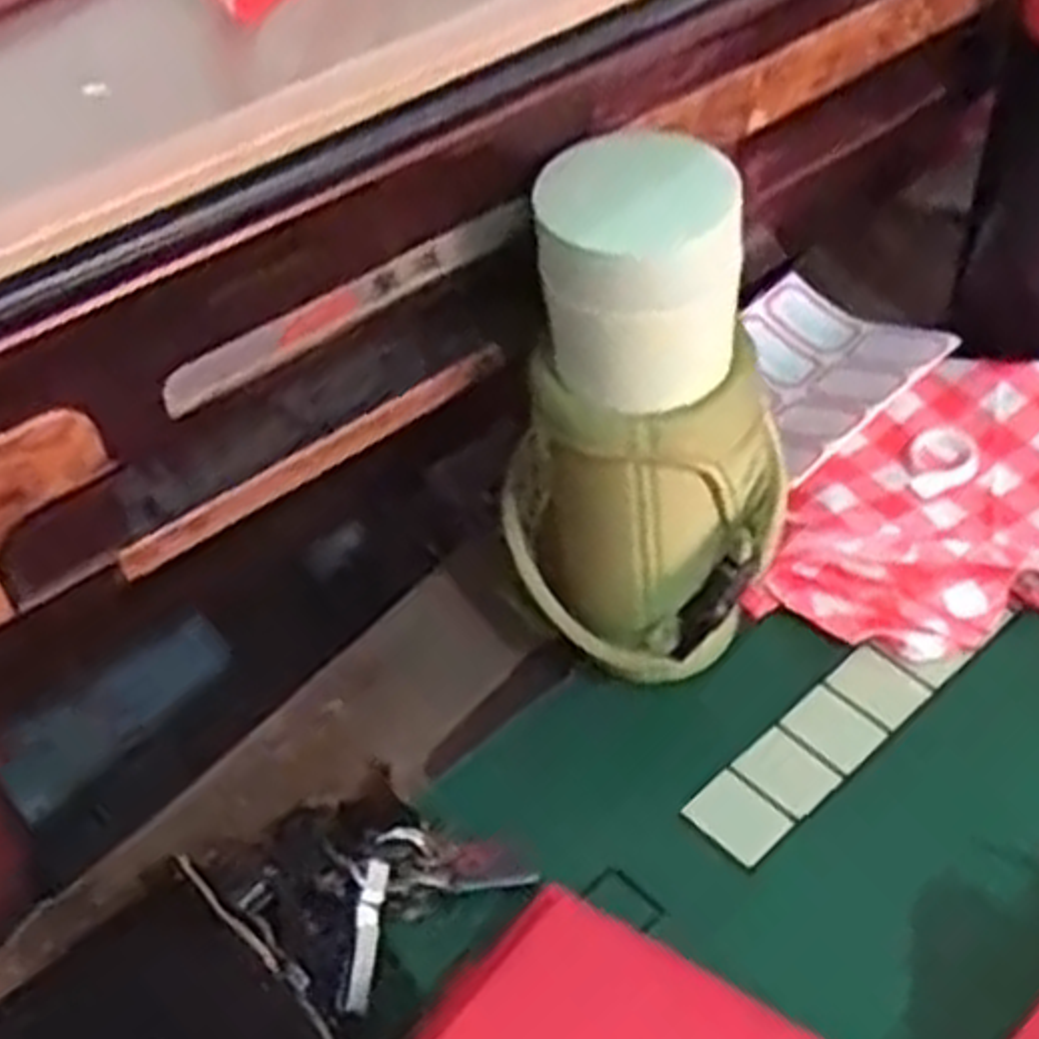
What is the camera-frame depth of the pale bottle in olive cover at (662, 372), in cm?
54.3
